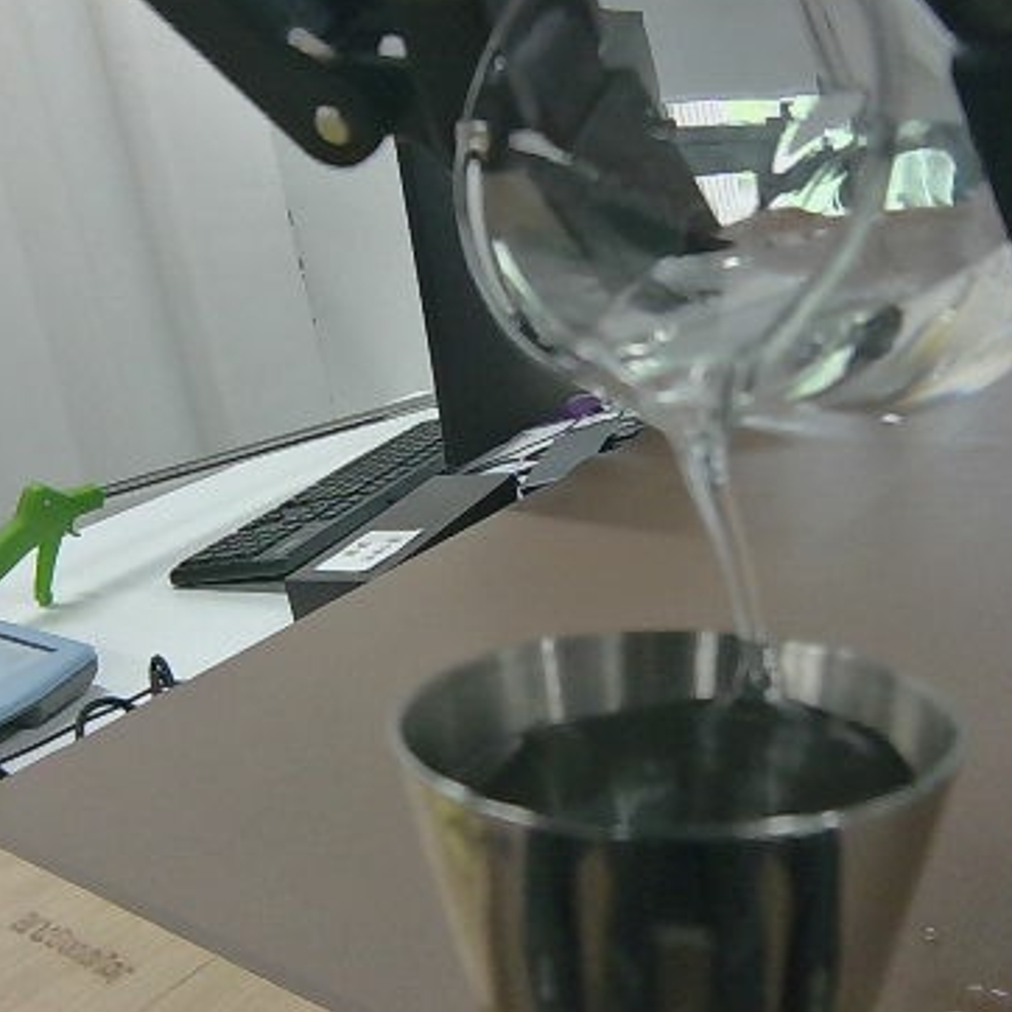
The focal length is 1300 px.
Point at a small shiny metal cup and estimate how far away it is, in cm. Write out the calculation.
Location: (669, 977)
Opposite edges: (437, 877), (915, 877)
Span in the image = 915 − 437 = 478 px
Physical span ≈ 5.7 cm
Distance from the camera = focal length × physical span / span in the image = 1300 × 5.7 / 478 = 15.5 cm
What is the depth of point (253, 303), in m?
2.43
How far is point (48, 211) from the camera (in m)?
2.59
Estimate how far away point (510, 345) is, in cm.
96.8
